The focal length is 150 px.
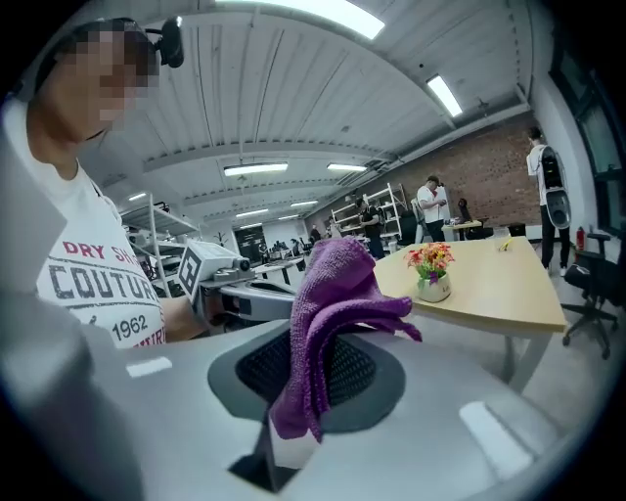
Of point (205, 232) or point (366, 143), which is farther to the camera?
point (205, 232)

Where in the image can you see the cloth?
(333, 314)

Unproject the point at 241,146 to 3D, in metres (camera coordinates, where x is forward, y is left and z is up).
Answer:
(1.912, 1.072, 1.566)

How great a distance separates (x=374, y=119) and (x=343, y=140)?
2.582 ft

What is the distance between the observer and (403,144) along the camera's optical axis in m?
3.109

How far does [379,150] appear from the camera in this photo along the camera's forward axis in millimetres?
3406

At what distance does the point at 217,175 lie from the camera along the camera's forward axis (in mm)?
2833

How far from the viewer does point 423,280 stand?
1.511ft

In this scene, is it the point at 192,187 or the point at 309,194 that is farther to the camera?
the point at 309,194

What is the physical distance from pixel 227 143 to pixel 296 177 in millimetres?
2481

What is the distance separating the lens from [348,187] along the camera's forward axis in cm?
515.9

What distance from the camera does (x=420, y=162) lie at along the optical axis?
124.65 inches

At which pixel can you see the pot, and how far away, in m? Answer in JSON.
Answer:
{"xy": [432, 287], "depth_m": 0.427}

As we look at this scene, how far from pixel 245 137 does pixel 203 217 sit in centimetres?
371.6

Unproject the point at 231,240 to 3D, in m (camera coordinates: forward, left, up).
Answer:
(5.002, 2.868, 0.245)

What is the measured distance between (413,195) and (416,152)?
1.221 m

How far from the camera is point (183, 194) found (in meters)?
2.943

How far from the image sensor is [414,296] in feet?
1.741
